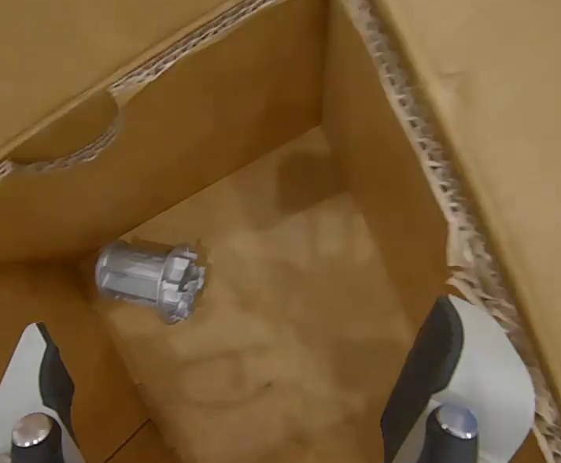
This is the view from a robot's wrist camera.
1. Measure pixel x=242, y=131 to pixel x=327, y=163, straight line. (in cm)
It comes to 8.0 cm.
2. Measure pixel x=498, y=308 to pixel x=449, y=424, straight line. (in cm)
It comes to 7.4 cm.
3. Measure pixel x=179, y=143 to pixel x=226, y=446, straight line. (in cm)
It comes to 23.0 cm.
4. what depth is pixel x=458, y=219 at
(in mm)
Approximately 137 mm.
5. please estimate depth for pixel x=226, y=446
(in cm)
28.2 cm or so.
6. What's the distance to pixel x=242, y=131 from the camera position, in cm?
Around 23.2 cm.
